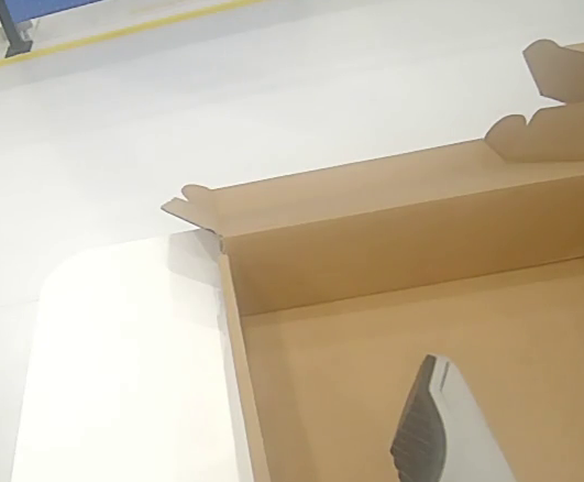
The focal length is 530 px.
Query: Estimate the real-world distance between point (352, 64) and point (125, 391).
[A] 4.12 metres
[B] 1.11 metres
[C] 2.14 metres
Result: C
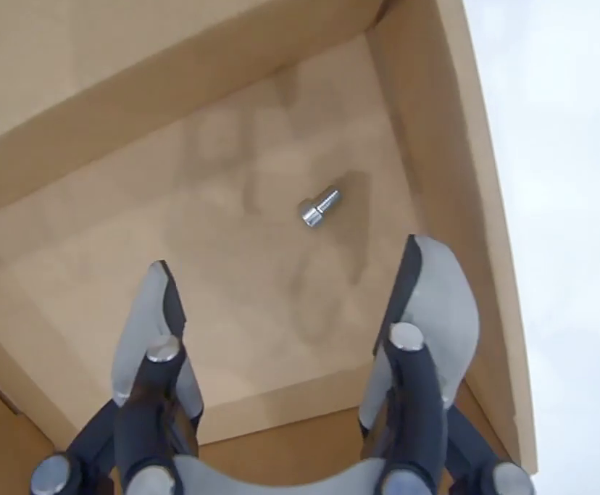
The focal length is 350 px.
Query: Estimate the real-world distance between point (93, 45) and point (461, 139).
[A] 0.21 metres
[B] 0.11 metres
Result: B
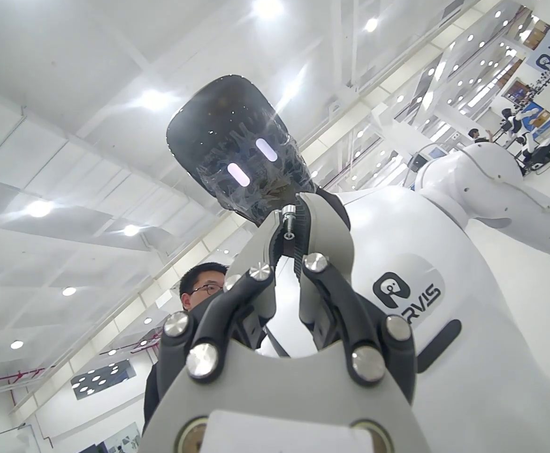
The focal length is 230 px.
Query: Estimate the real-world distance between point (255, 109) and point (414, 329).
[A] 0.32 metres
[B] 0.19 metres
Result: A
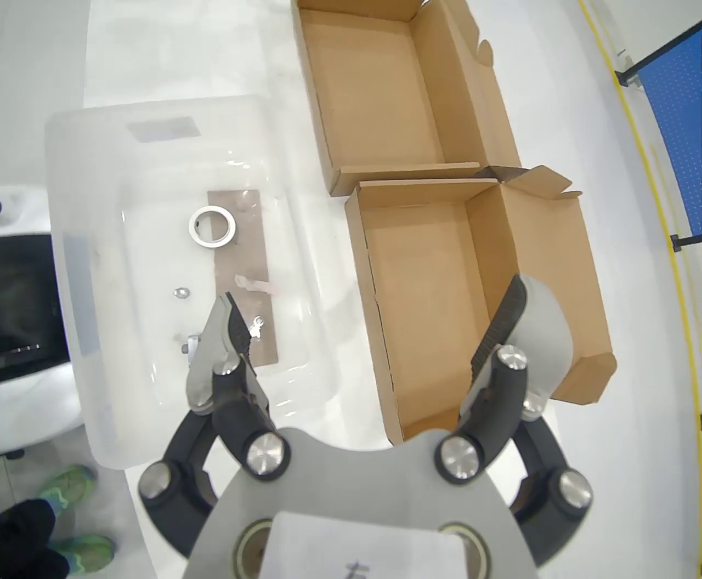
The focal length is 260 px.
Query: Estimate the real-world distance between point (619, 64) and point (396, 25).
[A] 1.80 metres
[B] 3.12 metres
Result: B
